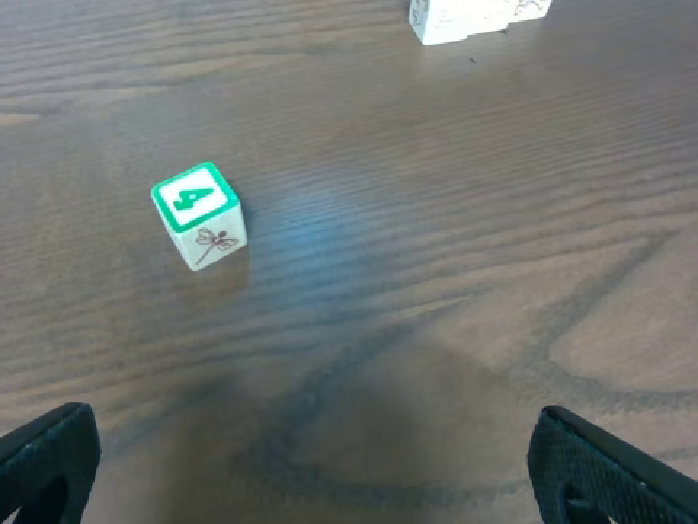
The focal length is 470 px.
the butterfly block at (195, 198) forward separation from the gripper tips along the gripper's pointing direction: 4.7in
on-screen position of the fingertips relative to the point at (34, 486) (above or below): above
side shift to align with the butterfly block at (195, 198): 1.9in to the left
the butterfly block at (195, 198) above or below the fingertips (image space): above
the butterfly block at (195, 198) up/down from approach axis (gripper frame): 0.4in up
